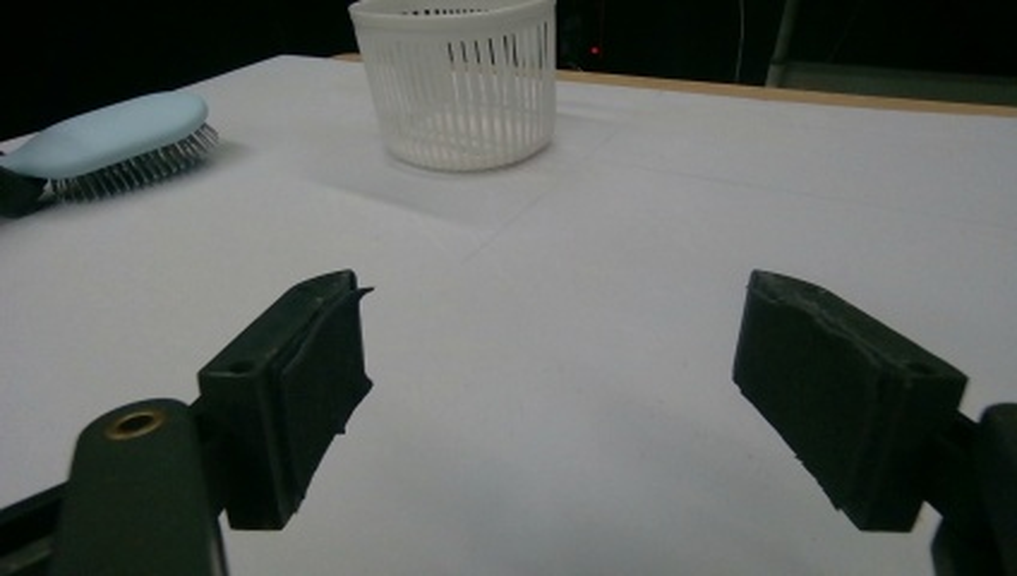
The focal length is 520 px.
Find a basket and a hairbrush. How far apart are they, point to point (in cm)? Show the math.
Basket: at (459, 80), depth ≈ 29.5 cm
Hairbrush: at (113, 142), depth ≈ 35.2 cm
Difference across the image ≈ 24.1 cm
Depth difference = 35.2 − 29.5 = 5.7 cm
Distance = √(difference across the image² + depth difference²) = √(24.1² + 5.7²) = 24.8 cm
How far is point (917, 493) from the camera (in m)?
0.070
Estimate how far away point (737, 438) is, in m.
0.163
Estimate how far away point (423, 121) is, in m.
0.320
